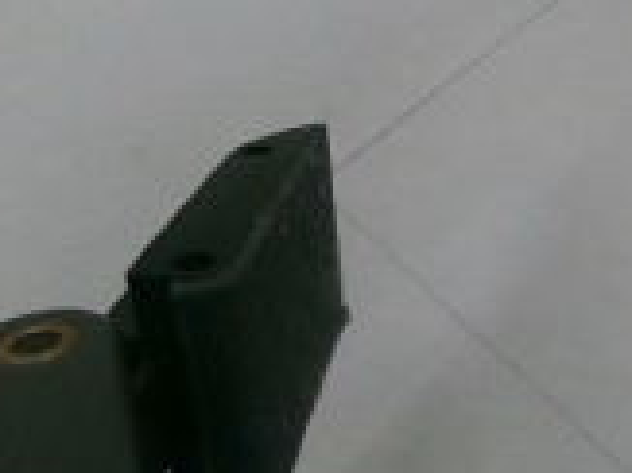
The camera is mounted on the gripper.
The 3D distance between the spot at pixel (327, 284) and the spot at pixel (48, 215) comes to 8 cm.
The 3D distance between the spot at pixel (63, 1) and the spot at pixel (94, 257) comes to 6 cm.
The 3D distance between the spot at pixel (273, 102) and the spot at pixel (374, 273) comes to 4 cm.
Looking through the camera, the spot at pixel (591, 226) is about 15 cm away.
